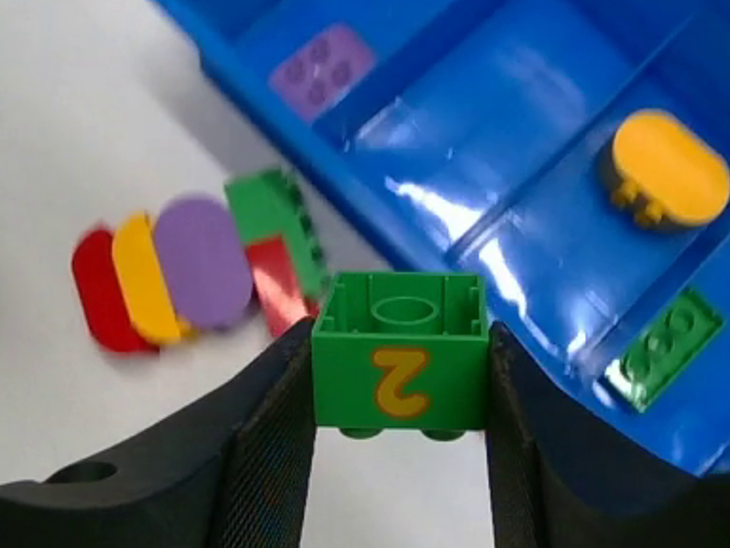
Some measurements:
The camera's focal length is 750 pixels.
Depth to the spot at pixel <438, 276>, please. around 6.2 in
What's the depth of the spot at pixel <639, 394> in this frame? around 13.7 in
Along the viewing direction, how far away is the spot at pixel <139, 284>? around 13.8 in
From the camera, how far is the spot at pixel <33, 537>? around 1.9 in
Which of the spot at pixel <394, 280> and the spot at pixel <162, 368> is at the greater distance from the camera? the spot at pixel <162, 368>
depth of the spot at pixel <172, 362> around 14.8 in
